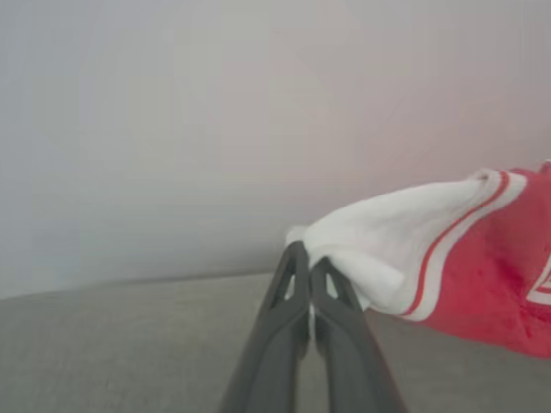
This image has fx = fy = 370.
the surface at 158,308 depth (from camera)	287 mm.
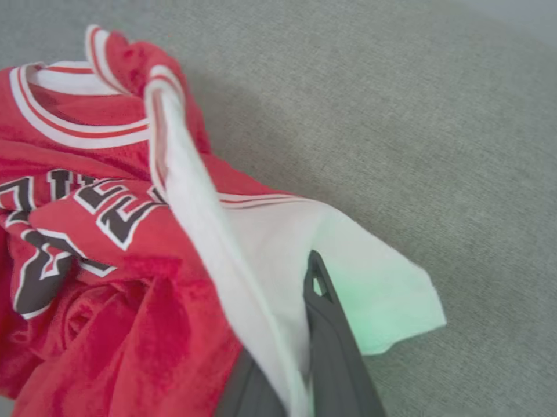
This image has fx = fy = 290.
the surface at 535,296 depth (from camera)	152 mm.
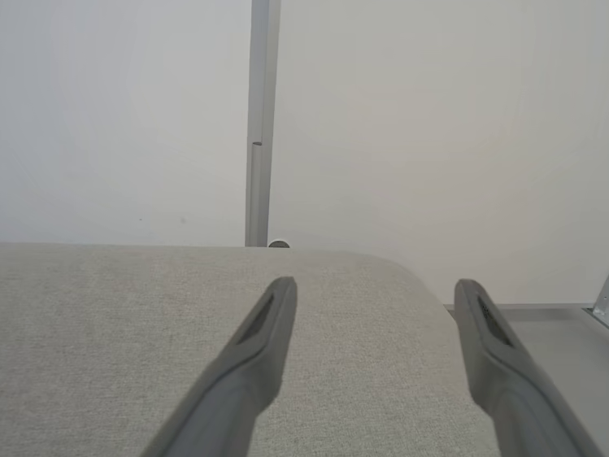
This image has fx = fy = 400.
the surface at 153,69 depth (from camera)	608 mm.
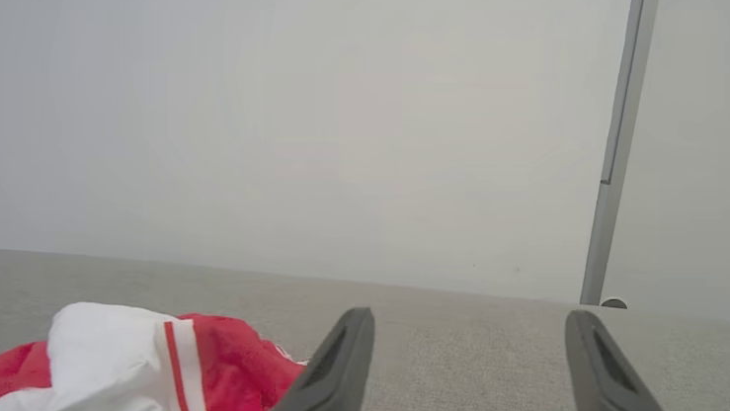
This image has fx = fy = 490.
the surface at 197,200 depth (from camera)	795 mm.
